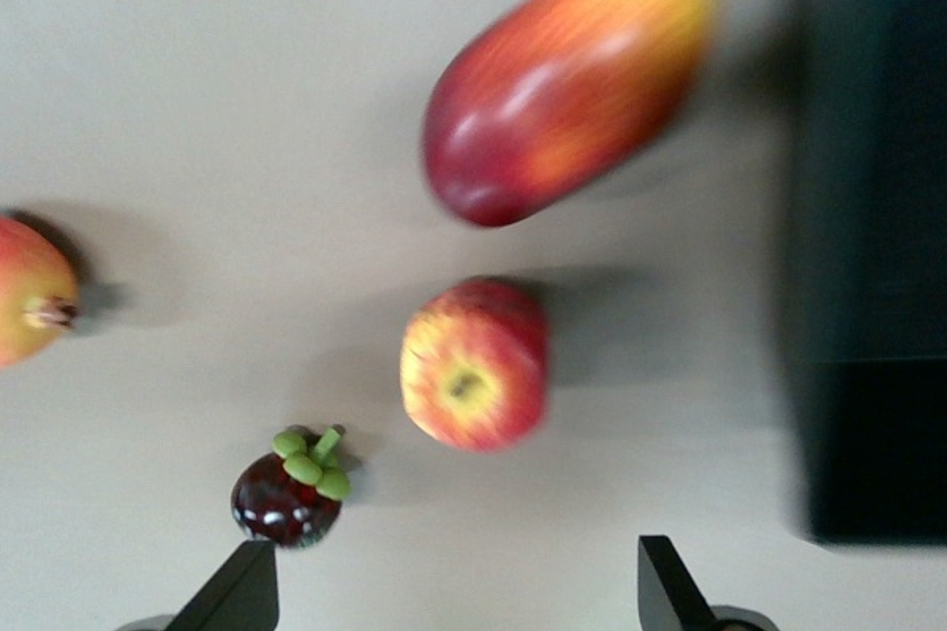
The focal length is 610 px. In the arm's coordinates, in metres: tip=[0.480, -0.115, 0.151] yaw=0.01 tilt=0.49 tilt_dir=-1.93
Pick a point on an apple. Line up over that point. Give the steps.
Apple: pixel (475, 366)
Spot straight below the gripper: (524, 327)
Gap right in the image ≈ -0.018 m
Gap up in the image ≈ -0.008 m
Image right, in the arm's axes = (cos(yaw), sin(yaw)) = (cos(0.01), sin(0.01)) = (1.000, 0.010)
Image up, in the arm's axes = (-sin(yaw), cos(yaw)) = (-0.010, 1.000)
Move = gap right × image right + gap up × image up = -0.018 × (1.000, 0.010) + (-0.008) × (-0.010, 1.000) = (-0.018, -0.008) m
New position = tip + move = (0.480, -0.115) + (-0.018, -0.008) = (0.462, -0.123) m
Length of the move = √((-0.018)² + (-0.008)²) = 0.01970 m
Lined up before the move (within 0.02 m)? 0.01970 < 0.02, so yes
